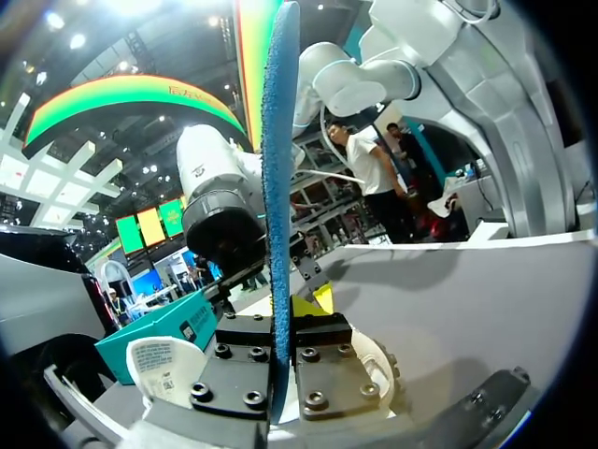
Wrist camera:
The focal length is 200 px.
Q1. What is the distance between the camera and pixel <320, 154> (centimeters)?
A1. Around 242.4cm.

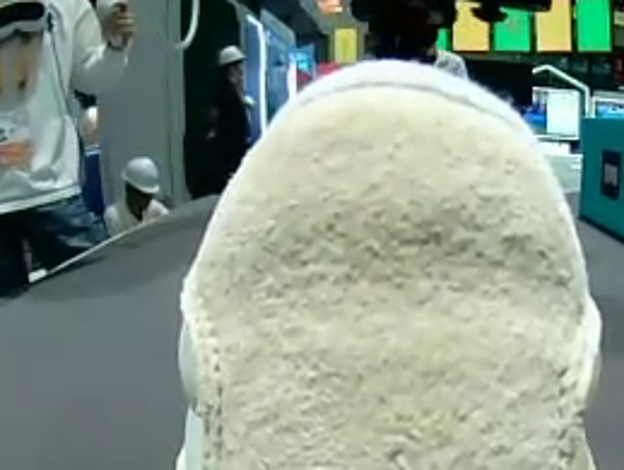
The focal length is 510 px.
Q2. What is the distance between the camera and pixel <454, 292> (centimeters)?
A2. Around 5.9cm.

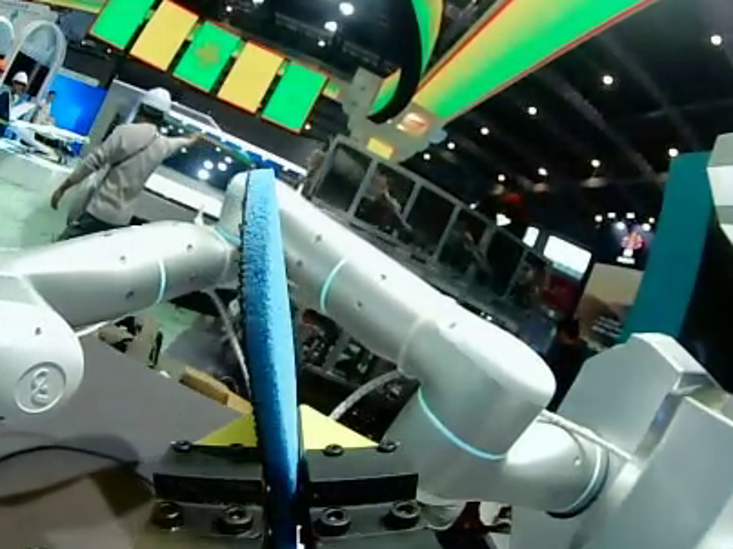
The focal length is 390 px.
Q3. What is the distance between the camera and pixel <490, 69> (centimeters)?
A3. Around 461.6cm.

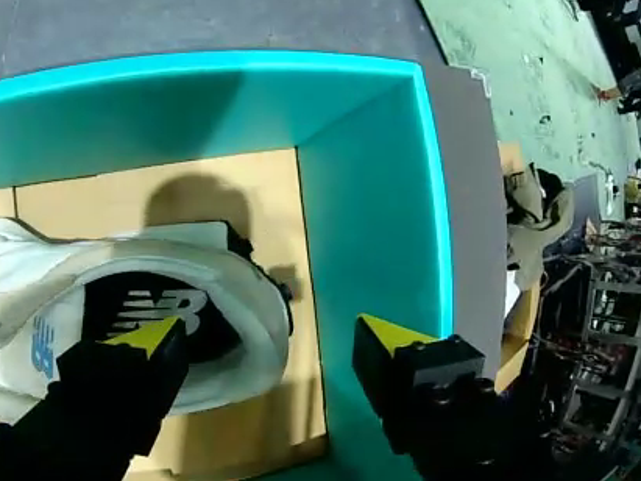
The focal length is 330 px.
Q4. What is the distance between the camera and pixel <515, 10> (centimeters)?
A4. Around 179.2cm.

